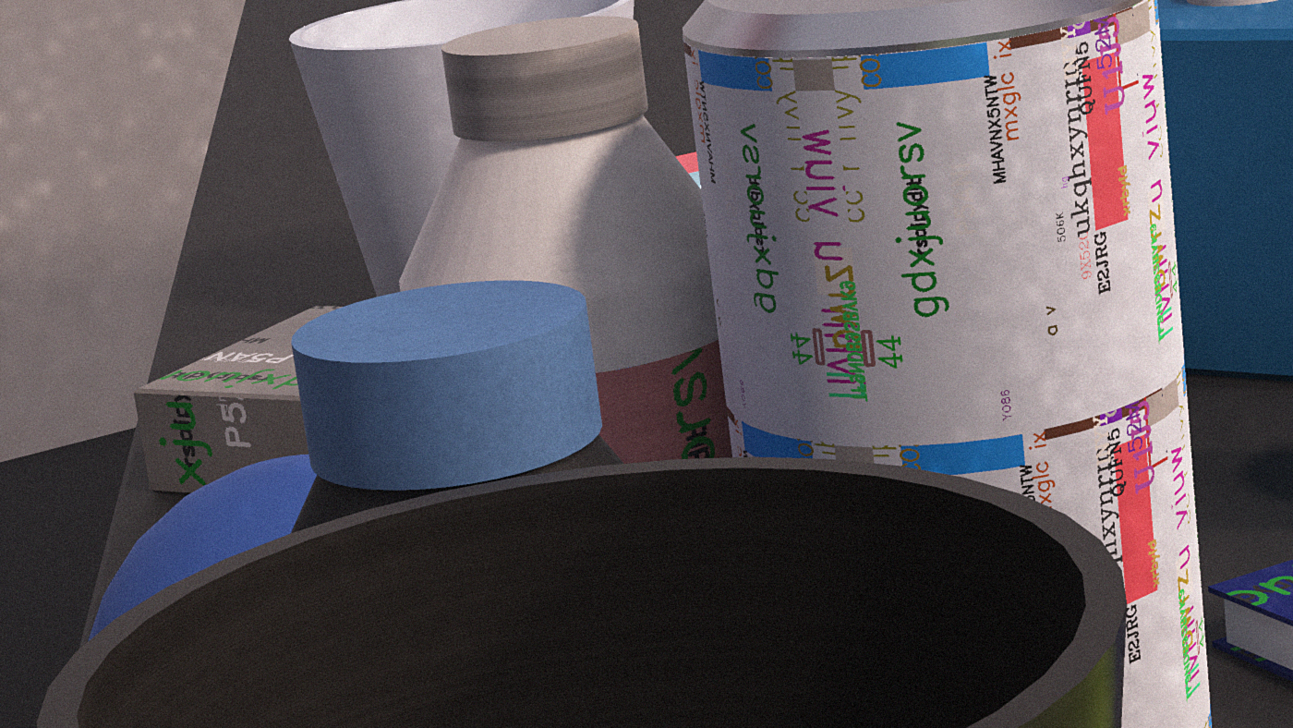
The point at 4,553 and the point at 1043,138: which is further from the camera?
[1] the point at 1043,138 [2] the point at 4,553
2
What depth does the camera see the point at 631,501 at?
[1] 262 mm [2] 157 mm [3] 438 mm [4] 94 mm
1
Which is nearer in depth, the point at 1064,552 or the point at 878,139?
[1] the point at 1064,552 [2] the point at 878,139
1
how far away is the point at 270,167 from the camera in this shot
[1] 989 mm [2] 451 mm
1
